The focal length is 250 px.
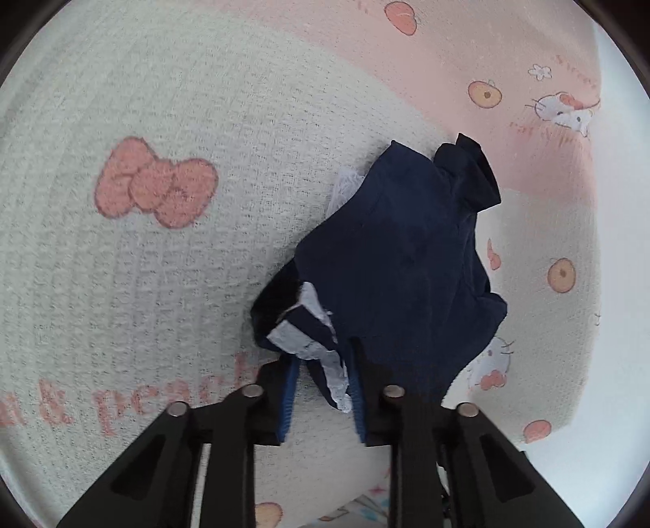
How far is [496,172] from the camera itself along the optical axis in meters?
0.359

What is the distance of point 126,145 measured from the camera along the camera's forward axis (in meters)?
0.077

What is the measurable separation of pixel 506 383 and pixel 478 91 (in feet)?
1.759

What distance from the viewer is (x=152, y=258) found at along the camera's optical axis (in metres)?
0.093

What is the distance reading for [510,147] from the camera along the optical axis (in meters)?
0.326

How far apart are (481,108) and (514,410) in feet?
1.807

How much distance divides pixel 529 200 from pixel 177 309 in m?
0.507

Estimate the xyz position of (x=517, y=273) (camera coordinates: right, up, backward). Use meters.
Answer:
(0.336, 0.006, -0.339)

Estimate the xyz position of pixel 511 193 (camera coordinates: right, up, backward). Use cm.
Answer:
(34.4, 15.0, -34.4)

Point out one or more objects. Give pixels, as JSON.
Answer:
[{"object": "textured blanket", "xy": [171, 102]}]

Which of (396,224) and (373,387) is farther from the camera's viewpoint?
(396,224)

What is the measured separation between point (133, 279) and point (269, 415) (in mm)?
81

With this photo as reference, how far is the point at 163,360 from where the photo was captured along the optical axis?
0.308 ft

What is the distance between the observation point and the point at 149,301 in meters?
0.092

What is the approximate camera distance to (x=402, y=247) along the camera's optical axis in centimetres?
16.3

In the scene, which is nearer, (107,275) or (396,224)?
(107,275)

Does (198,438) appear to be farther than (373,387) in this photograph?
No

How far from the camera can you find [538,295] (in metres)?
0.304
